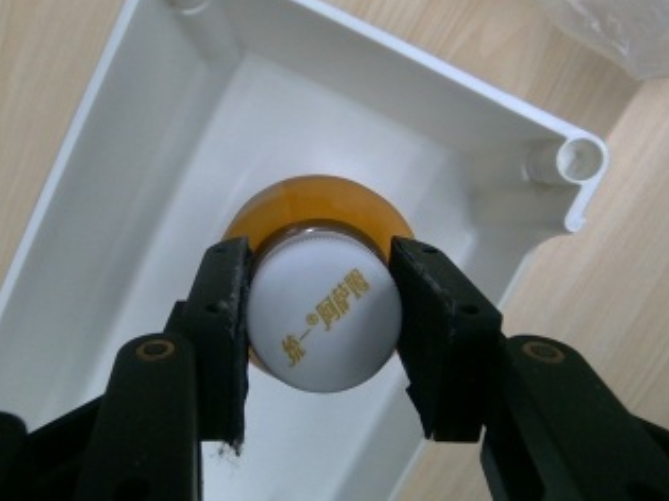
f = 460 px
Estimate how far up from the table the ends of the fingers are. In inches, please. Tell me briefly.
To bring its tips level with the table, the hand must descend 5.9 inches.
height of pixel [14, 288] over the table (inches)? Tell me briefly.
Measured up from the table, pixel [14, 288] is at 3.2 inches.
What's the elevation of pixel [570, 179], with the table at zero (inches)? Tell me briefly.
Pixel [570, 179] is 3.1 inches above the table.
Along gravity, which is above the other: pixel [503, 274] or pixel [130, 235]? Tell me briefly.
The one that's higher is pixel [503, 274].
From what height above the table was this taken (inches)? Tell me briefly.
The camera is 10.3 inches above the table.
